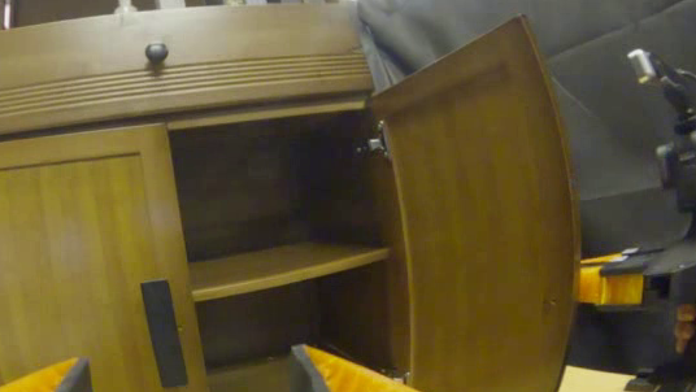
please estimate depth for the cabinet seen at (147, 70)
Measure in mm. Leave out the unit. 402
How far back from the lens is the surface at (251, 265) in mm? Leave out the unit. 572
What's the 3D distance the cabinet seen at (147, 70) to the surface at (92, 46) in mm? Leave out the unit. 75
Which is at less depth: the surface at (203, 109) or the surface at (296, 300)? surface at (203, 109)
Tell me the distance from the camera to the surface at (92, 46). Measure in mm. Leave out the unit. 372
